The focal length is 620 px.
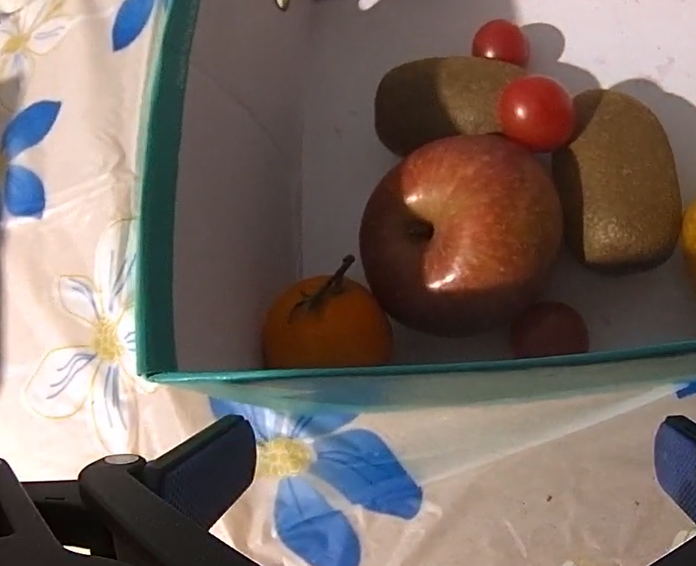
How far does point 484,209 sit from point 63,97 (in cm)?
27.5

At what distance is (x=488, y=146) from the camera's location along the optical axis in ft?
0.611

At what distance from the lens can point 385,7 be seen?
28.0 centimetres

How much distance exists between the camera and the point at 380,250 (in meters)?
0.199

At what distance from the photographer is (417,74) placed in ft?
0.734

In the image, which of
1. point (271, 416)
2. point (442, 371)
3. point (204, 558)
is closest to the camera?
point (204, 558)

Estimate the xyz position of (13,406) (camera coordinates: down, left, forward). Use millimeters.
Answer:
(62, 174, 285)

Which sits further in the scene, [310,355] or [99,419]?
[99,419]

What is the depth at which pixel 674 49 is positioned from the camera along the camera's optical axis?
23.3 cm

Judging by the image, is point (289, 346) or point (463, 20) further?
point (463, 20)

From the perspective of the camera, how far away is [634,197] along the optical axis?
0.186 metres

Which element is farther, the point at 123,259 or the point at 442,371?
the point at 123,259

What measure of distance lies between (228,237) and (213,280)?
19 mm

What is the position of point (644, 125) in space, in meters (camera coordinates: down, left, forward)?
(-0.055, -0.102, 0.195)

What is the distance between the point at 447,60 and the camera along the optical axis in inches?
8.73

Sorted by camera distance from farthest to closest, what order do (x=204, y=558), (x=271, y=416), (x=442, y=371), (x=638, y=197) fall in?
(x=271, y=416), (x=638, y=197), (x=442, y=371), (x=204, y=558)

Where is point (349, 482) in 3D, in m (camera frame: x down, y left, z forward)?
(0.074, 0.001, 0.226)

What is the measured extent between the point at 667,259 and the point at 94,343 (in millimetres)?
245

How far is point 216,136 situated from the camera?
7.58 inches

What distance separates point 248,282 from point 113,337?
0.109m

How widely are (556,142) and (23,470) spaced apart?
28.3 centimetres

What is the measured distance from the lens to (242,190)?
8.14 inches

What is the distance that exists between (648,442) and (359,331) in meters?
0.110
